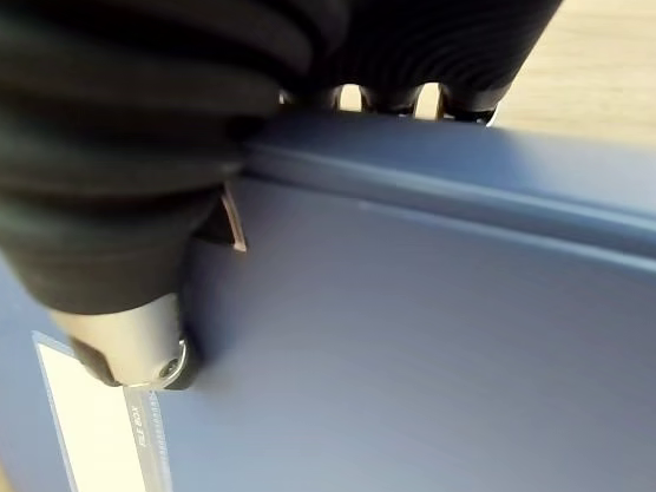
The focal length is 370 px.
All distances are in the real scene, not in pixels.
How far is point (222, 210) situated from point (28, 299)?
0.099 meters

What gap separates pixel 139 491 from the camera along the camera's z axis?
5.72 inches

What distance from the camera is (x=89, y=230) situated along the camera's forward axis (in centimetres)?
7.1

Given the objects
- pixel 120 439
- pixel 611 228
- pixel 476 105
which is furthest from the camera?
pixel 120 439

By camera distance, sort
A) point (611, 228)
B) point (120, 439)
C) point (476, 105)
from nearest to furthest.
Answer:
point (611, 228) → point (476, 105) → point (120, 439)

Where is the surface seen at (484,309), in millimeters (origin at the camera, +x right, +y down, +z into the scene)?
(32, 13, 78)

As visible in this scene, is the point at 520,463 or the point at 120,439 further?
the point at 120,439

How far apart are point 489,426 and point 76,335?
0.355 ft

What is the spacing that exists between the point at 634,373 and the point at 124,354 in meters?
0.118

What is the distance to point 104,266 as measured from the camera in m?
0.081

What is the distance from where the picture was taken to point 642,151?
0.299 feet

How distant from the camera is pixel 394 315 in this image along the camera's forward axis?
0.274ft

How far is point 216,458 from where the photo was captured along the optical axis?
13.6 centimetres

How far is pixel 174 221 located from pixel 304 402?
0.071m

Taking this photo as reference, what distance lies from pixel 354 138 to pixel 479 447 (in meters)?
0.075

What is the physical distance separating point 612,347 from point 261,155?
7.9 centimetres

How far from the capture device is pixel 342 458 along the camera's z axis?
11.5cm

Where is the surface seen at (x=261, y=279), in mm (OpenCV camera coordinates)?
(-16, 8, 90)

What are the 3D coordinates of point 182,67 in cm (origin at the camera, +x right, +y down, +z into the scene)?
(-2.1, -2.6, 5.5)

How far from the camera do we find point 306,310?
0.090 metres

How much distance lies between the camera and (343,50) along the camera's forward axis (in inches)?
2.80

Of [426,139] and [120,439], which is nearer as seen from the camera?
[426,139]
